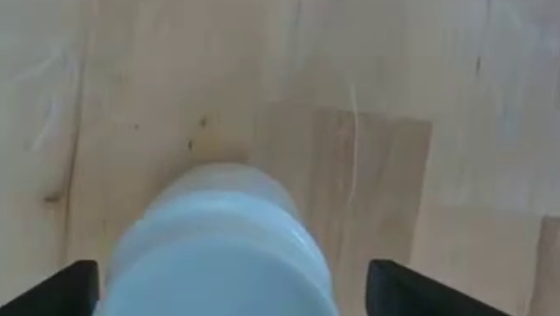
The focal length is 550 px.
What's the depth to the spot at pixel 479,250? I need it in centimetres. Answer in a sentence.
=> The spot at pixel 479,250 appears at a camera distance of 14.9cm.
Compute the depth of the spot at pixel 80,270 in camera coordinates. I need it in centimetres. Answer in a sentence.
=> The camera sees the spot at pixel 80,270 at a depth of 9.2cm.
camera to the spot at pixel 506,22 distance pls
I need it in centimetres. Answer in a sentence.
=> The z-distance from the camera to the spot at pixel 506,22 is 14.4cm.
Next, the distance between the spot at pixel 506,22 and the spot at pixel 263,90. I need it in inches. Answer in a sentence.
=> A string stretched from the spot at pixel 506,22 to the spot at pixel 263,90 would measure 2.3in.
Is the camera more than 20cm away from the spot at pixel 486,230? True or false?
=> false
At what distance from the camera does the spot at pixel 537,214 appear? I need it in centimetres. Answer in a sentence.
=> The camera sees the spot at pixel 537,214 at a depth of 14.9cm.
